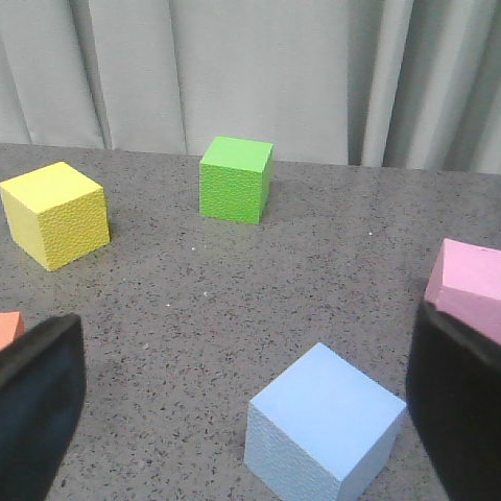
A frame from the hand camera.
**Question:** I'd like the distance from the camera to the yellow cube at pixel [53, 204]. Reply in plain English.
**Answer:** 16.1 in or so.

**Question:** Grasp planning: width of the yellow cube at pixel [53, 204]? Reply in plain English.
**Answer:** The yellow cube at pixel [53, 204]: about 3.5 in.

**Question:** How far away does the pink cube at pixel [482, 286] sit from the point where this was shot? Reply in plain English.
**Answer:** I'd estimate 14.0 in.

